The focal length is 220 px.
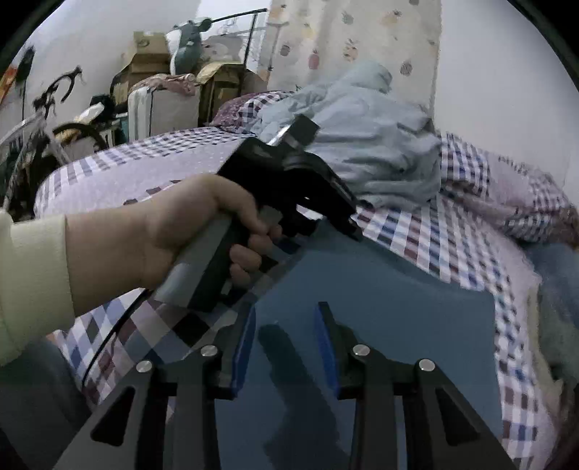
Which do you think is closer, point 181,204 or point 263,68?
point 181,204

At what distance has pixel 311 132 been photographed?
0.202m

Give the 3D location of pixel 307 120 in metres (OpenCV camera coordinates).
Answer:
(0.023, -0.137, 0.204)

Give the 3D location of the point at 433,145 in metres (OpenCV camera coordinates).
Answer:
(0.358, -0.256, 0.407)

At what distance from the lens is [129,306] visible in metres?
0.164

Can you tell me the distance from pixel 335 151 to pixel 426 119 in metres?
0.316

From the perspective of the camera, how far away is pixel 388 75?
1.675ft

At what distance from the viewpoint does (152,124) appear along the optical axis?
0.929m

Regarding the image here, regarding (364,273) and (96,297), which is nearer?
(96,297)

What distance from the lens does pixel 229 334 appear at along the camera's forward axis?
0.287 ft

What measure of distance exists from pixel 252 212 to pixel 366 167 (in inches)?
12.82

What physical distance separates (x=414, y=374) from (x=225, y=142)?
0.800 meters

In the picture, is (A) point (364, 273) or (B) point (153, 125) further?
(B) point (153, 125)

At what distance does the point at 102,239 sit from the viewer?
3.78 inches

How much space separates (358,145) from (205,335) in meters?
0.439

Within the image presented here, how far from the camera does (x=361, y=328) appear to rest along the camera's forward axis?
16.0 centimetres

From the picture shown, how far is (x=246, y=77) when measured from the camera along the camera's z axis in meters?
1.225

